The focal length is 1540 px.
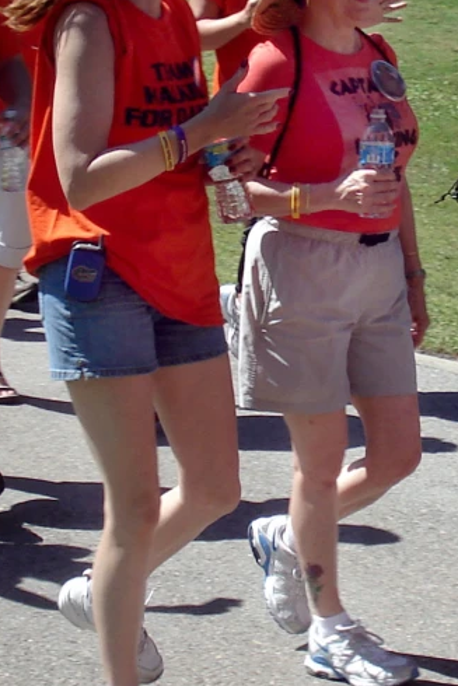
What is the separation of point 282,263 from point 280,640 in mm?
1036

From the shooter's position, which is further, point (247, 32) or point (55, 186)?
point (247, 32)

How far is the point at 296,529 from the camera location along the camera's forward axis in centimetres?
376

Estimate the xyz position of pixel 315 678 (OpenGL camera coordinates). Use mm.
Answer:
(212, -821, -3812)

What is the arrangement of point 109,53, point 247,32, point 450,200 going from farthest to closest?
point 450,200 > point 247,32 > point 109,53

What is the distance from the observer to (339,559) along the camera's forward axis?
459 centimetres

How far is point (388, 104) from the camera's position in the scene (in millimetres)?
3608

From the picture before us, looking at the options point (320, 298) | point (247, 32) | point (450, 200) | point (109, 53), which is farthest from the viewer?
point (450, 200)

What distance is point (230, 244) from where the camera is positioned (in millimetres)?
9049

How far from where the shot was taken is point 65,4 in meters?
3.10

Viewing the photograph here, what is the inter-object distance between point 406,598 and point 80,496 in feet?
4.30

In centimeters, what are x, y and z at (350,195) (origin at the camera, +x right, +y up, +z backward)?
(27, 33, -341)

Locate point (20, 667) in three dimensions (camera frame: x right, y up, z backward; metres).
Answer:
(-0.52, -0.80, -3.85)

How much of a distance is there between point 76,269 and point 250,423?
289cm

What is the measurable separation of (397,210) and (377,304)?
0.23 meters

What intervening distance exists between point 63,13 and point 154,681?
1.62m

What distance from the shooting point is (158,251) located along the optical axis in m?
3.21

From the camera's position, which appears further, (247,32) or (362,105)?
(247,32)

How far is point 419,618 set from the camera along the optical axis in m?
4.18

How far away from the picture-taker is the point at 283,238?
3662 mm

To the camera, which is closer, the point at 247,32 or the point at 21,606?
the point at 21,606

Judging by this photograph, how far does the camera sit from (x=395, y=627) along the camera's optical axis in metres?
4.12

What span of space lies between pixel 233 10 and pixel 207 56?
7645 mm
